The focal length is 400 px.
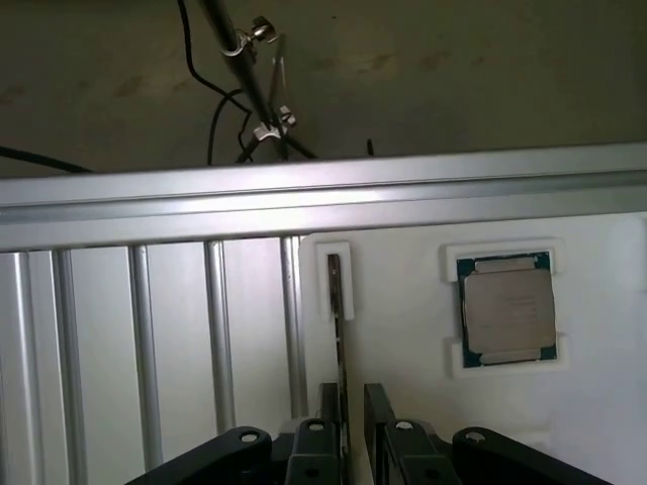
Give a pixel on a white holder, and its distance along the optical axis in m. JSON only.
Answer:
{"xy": [347, 288], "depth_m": 0.176}

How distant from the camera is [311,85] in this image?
105.9cm

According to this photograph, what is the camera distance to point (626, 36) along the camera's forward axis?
3.524ft

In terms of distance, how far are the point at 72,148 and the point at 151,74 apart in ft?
0.94

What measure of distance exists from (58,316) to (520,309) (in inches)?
9.22

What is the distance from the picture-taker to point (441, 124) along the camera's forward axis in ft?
3.48

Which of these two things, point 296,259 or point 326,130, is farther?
point 326,130

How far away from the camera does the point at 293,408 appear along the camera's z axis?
8.30 inches

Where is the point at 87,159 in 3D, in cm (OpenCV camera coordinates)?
(-62.3, -23.4, 104.4)

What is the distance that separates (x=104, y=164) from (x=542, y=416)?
3.709ft

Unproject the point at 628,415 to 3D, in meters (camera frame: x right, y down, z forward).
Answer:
(0.156, 0.086, 0.201)

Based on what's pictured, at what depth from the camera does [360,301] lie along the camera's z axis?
200 millimetres

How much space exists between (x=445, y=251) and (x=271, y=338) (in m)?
0.10

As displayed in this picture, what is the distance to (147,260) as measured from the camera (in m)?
0.21

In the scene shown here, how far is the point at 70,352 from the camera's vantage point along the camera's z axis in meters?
0.21

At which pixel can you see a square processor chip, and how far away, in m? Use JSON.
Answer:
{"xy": [507, 309], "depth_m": 0.186}

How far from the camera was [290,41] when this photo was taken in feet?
3.48

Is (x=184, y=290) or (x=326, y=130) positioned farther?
(x=326, y=130)

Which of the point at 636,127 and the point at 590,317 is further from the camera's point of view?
the point at 636,127
